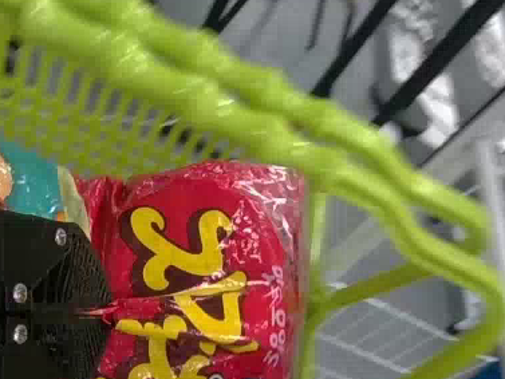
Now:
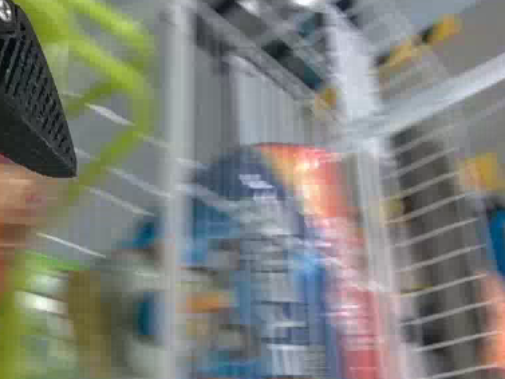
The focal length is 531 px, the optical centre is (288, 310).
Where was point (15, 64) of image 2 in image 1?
on the gripper
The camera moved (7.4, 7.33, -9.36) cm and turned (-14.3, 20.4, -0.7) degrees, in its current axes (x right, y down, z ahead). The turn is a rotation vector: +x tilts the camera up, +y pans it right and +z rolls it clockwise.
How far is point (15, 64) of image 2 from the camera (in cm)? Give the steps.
In image 1: it moves with the camera, so can't triangulate
Estimated depth ≈ 11.1 cm
